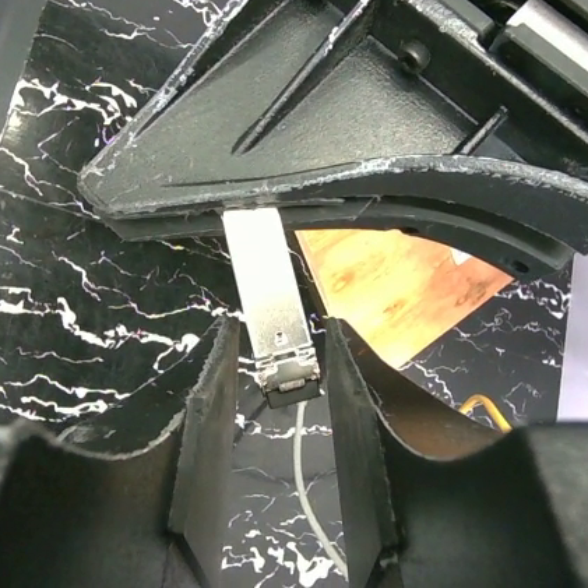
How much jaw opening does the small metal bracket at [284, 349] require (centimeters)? 1.3 centimeters.
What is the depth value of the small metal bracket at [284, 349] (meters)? 0.125 meters.
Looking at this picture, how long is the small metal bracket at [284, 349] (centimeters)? 4.5 centimeters.
